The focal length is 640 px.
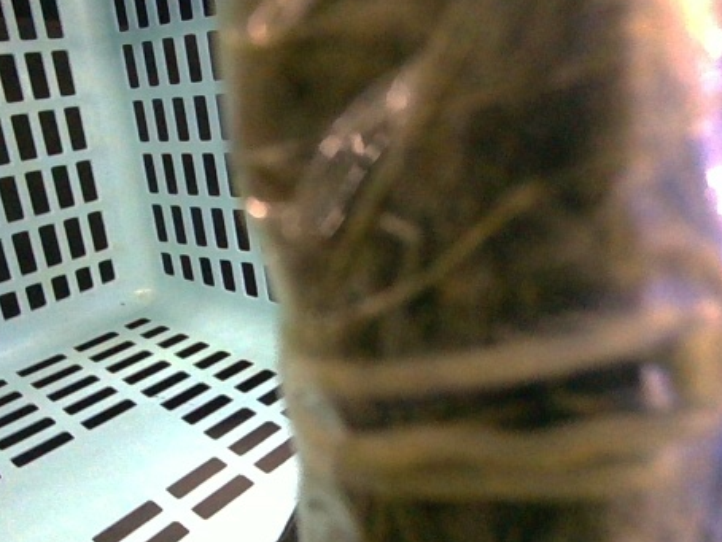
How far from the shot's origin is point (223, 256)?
0.34 meters

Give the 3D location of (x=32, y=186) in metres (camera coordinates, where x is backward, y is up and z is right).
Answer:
(-0.309, 0.042, -0.165)

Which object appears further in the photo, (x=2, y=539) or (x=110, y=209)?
(x=110, y=209)

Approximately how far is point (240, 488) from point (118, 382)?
95 millimetres

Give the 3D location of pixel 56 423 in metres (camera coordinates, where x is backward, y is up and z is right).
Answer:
(-0.267, -0.066, -0.132)

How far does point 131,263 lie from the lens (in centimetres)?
35.6

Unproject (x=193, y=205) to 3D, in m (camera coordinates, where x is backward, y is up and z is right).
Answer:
(-0.332, 0.035, -0.089)

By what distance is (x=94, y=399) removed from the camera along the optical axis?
0.28m

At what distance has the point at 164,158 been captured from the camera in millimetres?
330

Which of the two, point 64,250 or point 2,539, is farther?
point 64,250

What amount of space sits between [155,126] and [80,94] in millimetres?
44

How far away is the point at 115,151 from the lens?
0.33 metres

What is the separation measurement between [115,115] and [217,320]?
12.1cm

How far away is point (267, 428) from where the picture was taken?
264 mm

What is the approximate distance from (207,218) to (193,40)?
8.9 cm

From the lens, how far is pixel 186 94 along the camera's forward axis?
0.31 metres

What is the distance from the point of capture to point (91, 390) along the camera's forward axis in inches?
11.33

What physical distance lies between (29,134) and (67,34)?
56 mm

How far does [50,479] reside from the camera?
23.9cm

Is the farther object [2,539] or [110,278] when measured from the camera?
[110,278]

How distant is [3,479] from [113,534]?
0.194ft
